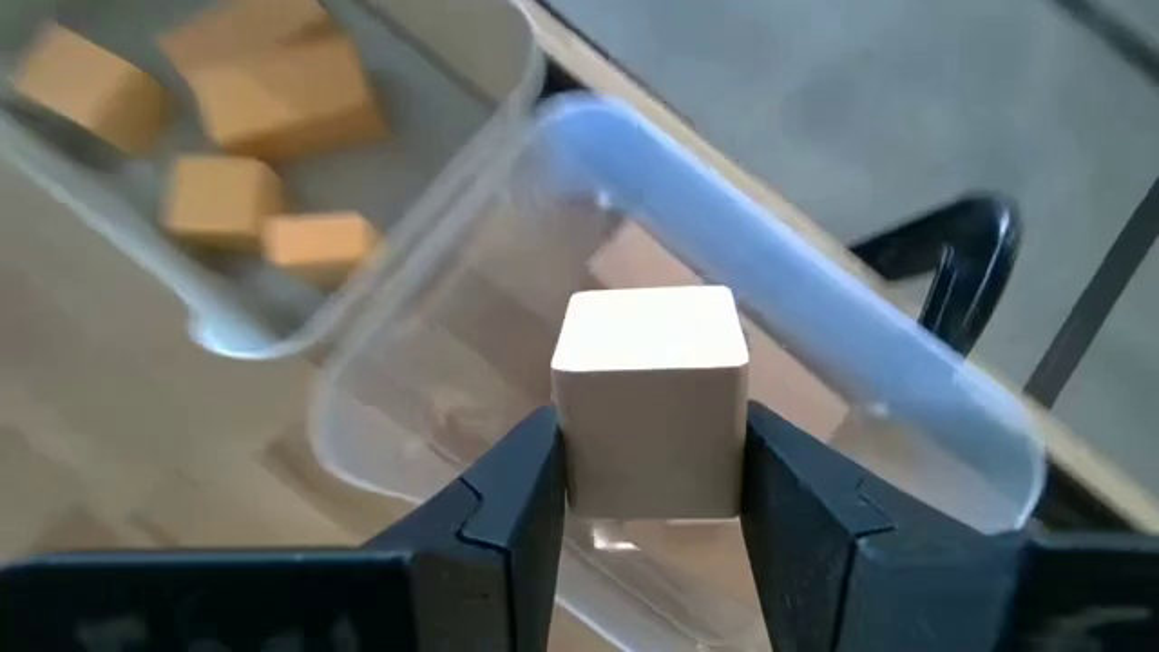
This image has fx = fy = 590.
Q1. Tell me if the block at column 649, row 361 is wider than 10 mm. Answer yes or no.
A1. Yes.

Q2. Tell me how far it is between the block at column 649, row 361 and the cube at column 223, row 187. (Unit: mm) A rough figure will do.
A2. ~201 mm.

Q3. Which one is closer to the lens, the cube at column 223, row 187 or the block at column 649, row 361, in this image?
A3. The block.

